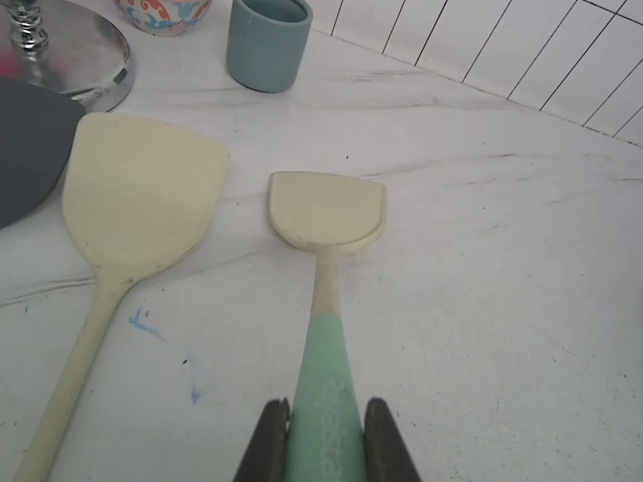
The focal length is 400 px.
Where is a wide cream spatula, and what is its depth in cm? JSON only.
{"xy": [145, 170], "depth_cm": 24.9}
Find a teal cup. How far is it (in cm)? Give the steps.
Position in the image: (269, 29)
Endpoints: (228, 30), (305, 45)
Size in the image = √((305 − 228)² + (45 − 30)²) = 78 px
Real size ≈ 7.0 cm
Depth = focal length × real size ÷ size in the image = 400 × 7.0 ÷ 78 = 35.9 cm
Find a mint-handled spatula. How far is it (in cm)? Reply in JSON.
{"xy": [325, 210], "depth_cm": 30.3}
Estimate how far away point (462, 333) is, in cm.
29.0
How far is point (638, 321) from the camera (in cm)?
35.6
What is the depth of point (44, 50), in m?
0.308
